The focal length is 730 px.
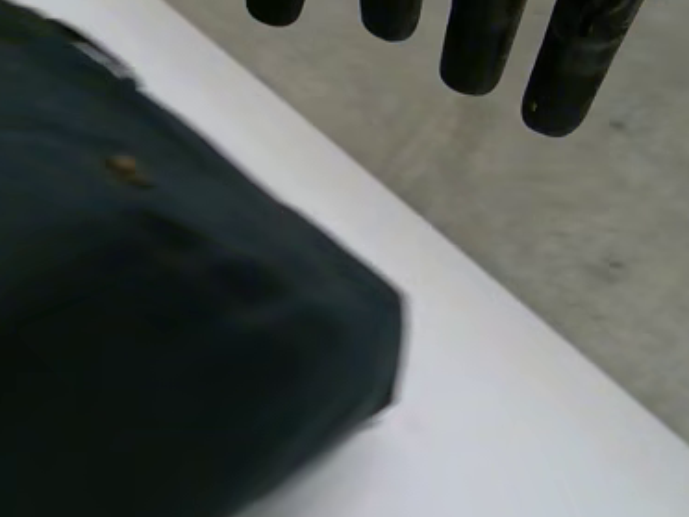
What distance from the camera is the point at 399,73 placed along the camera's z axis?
726 millimetres

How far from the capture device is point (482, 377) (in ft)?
1.572

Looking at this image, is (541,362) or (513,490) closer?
(513,490)

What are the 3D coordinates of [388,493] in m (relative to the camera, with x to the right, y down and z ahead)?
(0.018, 0.100, 0.310)

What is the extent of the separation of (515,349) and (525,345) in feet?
0.071

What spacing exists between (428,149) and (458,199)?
56mm

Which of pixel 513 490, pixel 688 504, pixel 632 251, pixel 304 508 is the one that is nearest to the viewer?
pixel 304 508

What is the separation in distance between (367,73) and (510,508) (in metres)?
0.486

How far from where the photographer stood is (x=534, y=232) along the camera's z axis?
2.258ft

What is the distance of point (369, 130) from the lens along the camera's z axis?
744 millimetres

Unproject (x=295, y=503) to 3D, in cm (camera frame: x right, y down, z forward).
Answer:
(-1.8, 9.1, 26.8)

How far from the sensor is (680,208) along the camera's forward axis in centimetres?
63.9

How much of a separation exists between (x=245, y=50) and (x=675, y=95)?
41.4 cm

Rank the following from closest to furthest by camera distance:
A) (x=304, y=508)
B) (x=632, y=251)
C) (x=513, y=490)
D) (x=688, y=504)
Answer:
(x=304, y=508) < (x=513, y=490) < (x=688, y=504) < (x=632, y=251)

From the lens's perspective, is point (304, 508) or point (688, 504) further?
point (688, 504)

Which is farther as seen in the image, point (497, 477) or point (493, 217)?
point (493, 217)

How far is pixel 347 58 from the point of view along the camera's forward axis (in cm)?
74.6

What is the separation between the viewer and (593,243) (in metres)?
0.669

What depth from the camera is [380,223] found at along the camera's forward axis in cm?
62.0

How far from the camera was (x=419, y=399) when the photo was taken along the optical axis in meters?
0.399

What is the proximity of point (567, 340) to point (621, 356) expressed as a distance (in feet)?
0.150

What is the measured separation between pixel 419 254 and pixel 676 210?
0.707 ft

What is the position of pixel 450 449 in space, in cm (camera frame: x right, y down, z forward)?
(5.3, 9.7, 37.4)
